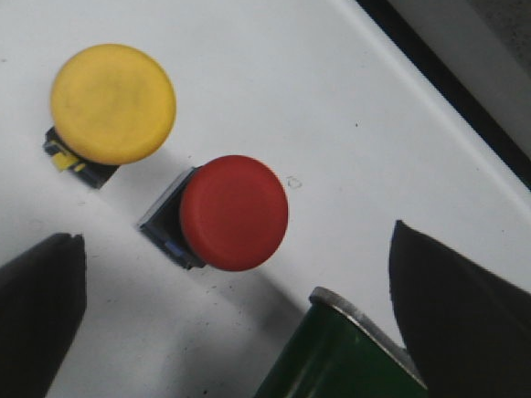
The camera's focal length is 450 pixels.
The red button at (233, 210) lies at roughly 14.9 centimeters from the camera.
The yellow button at (113, 97) measures 3.7 centimeters across.
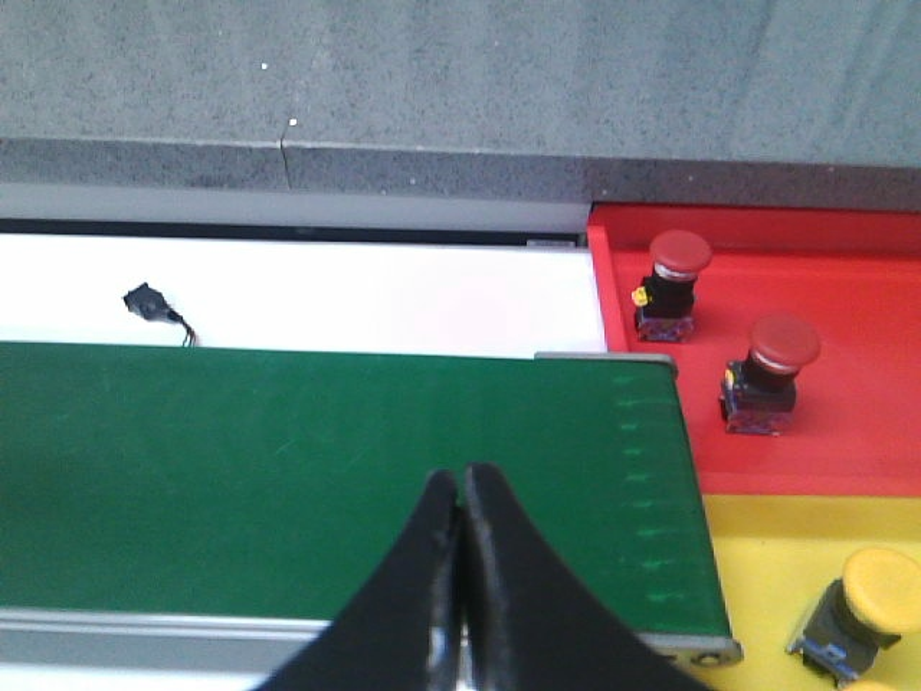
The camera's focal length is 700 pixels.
The yellow button at (881, 579) lies at roughly 30.2 centimeters from the camera.
The red-capped button at (679, 251) measures 3.7 centimeters across.
